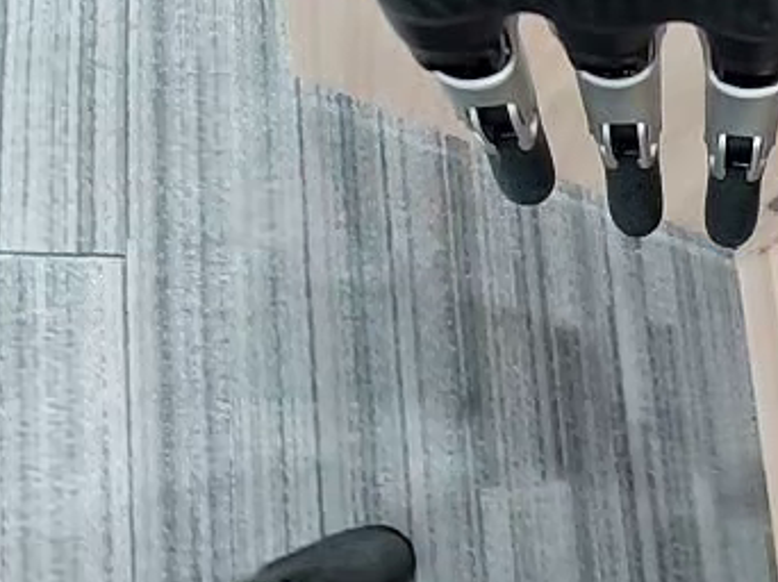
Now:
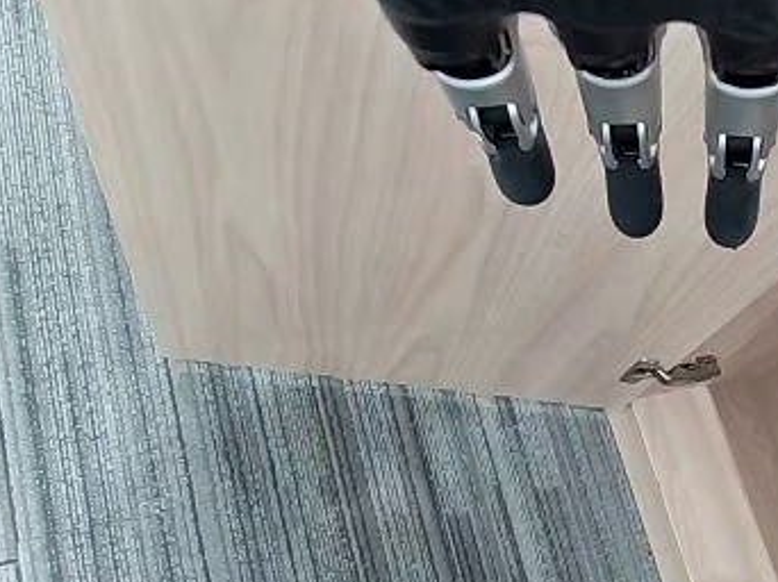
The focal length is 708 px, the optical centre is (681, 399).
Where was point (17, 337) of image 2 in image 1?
[154, 30]
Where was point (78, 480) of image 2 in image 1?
[196, 191]
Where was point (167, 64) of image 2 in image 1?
out of view
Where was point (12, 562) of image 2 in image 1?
[120, 257]
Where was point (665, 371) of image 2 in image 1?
out of view
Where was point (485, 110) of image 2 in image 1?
on the gripper
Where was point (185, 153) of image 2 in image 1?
out of view
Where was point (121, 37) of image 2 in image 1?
out of view
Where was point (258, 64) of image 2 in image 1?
out of view
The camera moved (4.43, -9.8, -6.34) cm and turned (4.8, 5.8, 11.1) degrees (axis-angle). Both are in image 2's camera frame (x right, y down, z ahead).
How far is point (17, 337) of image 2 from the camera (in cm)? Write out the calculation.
Same point in image 1: (154, 30)
Lens distortion: small
Corrected for the turn = (154, 30) rotated by (-4.8, -5.8, -11.1) degrees = (-6, 192)
Parallax in y = 192 − 337 = -145 px
Pixels from centre = 192 − 399 = -207 px
Depth = (focal length × move down − pixels from centre × move ahead) ÷ parallax = (708 × (-9.8) − (-207) × (-6.34)) ÷ (-145) = (-6938.4 − 1312.38) ÷ (-145) = -8250.78 ÷ (-145) = 56.9 cm
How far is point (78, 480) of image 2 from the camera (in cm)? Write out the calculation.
Same point in image 1: (196, 191)
Lens distortion: small
Corrected for the turn = (196, 191) rotated by (-4.8, -5.8, -11.1) degrees = (64, 349)
Parallax in y = 349 − 480 = -131 px
Pixels from centre = 349 − 399 = -50 px
Depth = (focal length × move down − pixels from centre × move ahead) ÷ parallax = (708 × (-9.8) − (-50) × (-6.34)) ÷ (-131) = (-6938.4 − 317) ÷ (-131) = -7255.4 ÷ (-131) = 55.4 cm
